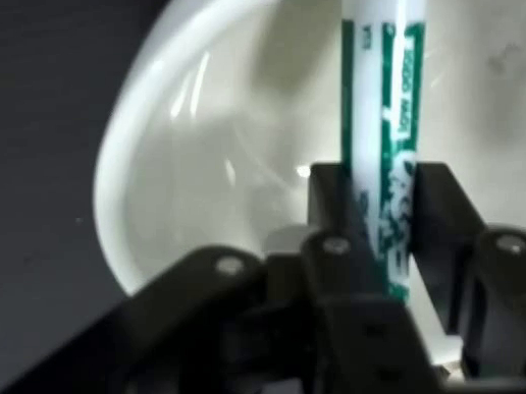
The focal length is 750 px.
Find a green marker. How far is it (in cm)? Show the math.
Location: (386, 98)
Edge pixels: (341, 116), (418, 120)
Apparent size = √((418 − 341)² + (120 − 116)²) = 77 px
Real size ≈ 1.5 cm
Depth = focal length × real size / apparent size = 750 × 1.5 / 77 = 14.6 cm
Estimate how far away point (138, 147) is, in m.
0.128
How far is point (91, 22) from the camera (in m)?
0.180
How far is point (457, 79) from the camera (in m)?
0.187
